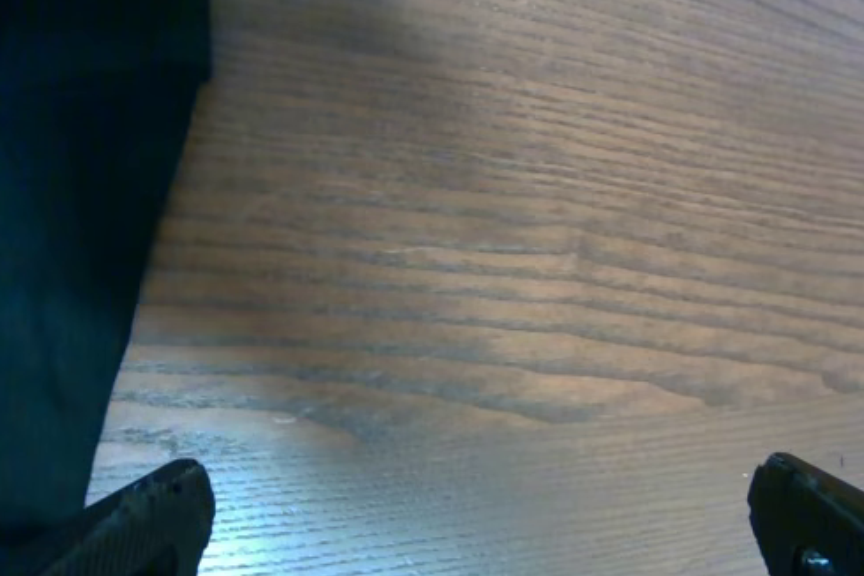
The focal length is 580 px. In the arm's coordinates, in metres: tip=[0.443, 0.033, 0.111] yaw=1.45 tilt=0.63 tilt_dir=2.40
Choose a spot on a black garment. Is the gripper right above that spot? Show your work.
Black garment: at (60, 64)
Going straight down, the gripper lands at: (348, 389)
Offset right in the image ≈ -0.089 m
Offset up in the image ≈ 0.101 m
Image right, in the arm's axes = (cos(yaw), sin(yaw)) = (cos(1.45), sin(1.45)) = (0.121, 0.993)
Image up, in the arm's axes = (-sin(yaw), cos(yaw)) = (-0.993, 0.121)
Move = offset right * image right + offset up * image up = -0.089 * (0.121, 0.993) + 0.101 * (-0.993, 0.121) = (-0.111, -0.076) m
Goal = tip + move = (0.443, 0.033) + (-0.111, -0.076) = (0.332, -0.043) m
Length of the move = sqrt((-0.111)^2 + (-0.076)^2) = 0.135 m
Lined up (within 0.02 m)? 0.135 >= 0.02, so no
